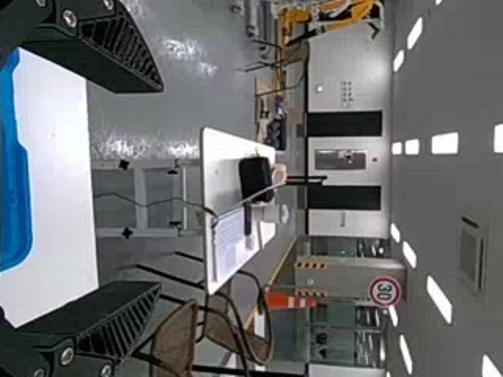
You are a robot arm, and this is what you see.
[request] To make space for a caption beside the orange cone, away from the red-rimmed round sign, should the image be padded on the right or left edge?
[reply] left
[request] Sweeping your eyes across from the right edge, would the red-rimmed round sign be seen before or after the midpoint?
[reply] before
